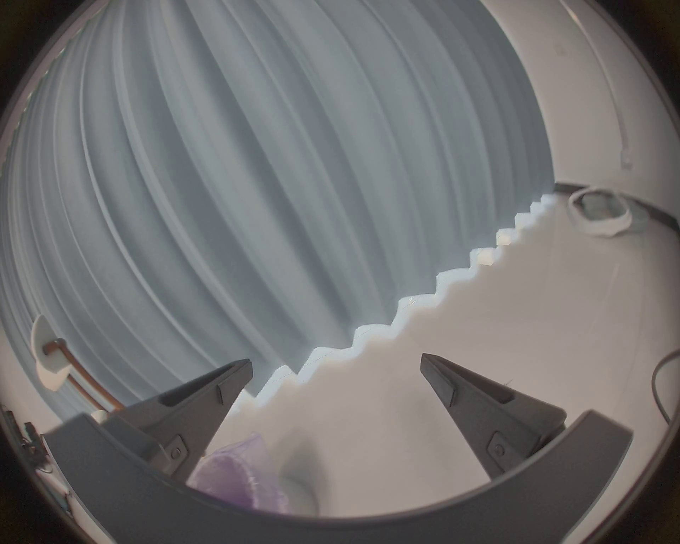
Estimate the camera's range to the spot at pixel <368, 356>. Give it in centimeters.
60.8 centimeters
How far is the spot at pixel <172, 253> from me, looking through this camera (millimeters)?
435 millimeters
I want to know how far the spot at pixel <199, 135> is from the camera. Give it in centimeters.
32.7 centimeters
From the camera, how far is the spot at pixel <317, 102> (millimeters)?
392 millimeters
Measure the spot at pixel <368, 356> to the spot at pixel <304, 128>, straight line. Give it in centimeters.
71.5 centimeters
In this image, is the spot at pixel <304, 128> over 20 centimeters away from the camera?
yes
